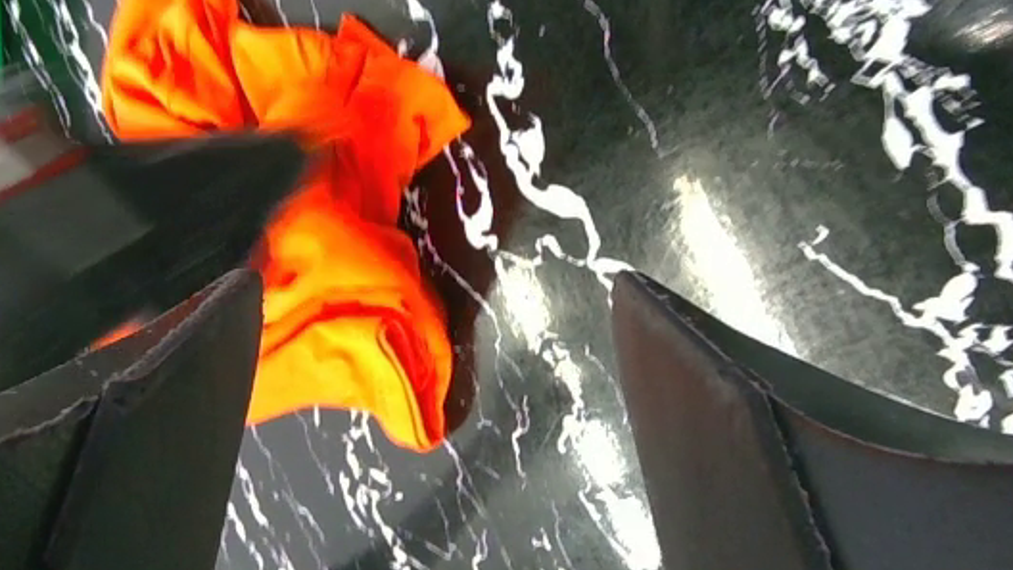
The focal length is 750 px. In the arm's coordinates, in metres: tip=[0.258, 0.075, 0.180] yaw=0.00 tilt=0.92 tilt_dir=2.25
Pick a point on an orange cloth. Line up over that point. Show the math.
Orange cloth: pixel (355, 338)
Where the gripper would land: (726, 172)
Offset right in the picture ≈ -0.149 m
Offset up in the picture ≈ -0.088 m
Picture right, in the arm's axes = (cos(yaw), sin(yaw)) = (cos(0.00), sin(0.00)) = (1.000, 0.000)
Picture up, in the arm's axes = (-sin(yaw), cos(yaw)) = (0.000, 1.000)
Move = offset right × picture right + offset up × picture up = -0.149 × (1.000, 0.000) + (-0.088) × (0.000, 1.000) = (-0.149, -0.088) m
New position = tip + move = (0.258, 0.075) + (-0.149, -0.088) = (0.109, -0.013) m
Length of the move = √((-0.149)² + (-0.088)²) = 0.173 m
Lined up before the move (within 0.02 m)? 0.173 ≥ 0.02, so no
